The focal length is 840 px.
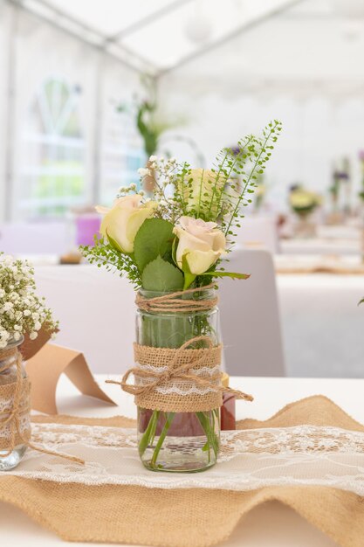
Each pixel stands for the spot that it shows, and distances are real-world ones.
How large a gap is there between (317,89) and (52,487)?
10995mm

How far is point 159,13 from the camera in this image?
9281 millimetres

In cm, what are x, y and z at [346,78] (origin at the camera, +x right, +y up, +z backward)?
(219, 260, -1119)

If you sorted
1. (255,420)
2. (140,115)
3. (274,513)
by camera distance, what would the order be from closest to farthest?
(274,513) → (255,420) → (140,115)

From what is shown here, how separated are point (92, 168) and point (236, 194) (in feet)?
26.6

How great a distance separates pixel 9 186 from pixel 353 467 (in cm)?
596

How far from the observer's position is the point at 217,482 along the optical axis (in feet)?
2.53

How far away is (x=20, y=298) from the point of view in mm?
820

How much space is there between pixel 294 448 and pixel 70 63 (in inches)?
301

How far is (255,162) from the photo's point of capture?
84 cm

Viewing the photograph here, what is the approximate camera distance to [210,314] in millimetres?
833

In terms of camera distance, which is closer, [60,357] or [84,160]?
[60,357]

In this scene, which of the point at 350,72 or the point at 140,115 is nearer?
the point at 140,115

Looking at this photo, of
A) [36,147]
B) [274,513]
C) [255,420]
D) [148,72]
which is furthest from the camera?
[148,72]

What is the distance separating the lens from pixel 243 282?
83.6 inches

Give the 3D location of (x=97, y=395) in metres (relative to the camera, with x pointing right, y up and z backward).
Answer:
(-0.12, -0.17, -1.18)

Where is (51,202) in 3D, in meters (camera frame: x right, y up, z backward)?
(-1.18, 0.64, -7.59)

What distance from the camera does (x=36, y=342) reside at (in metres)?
0.88

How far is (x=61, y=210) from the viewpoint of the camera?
26.0 feet

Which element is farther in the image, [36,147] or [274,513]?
[36,147]

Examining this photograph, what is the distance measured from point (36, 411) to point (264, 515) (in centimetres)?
48

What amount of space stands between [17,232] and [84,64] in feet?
17.0

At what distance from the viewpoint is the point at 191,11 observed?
377 inches
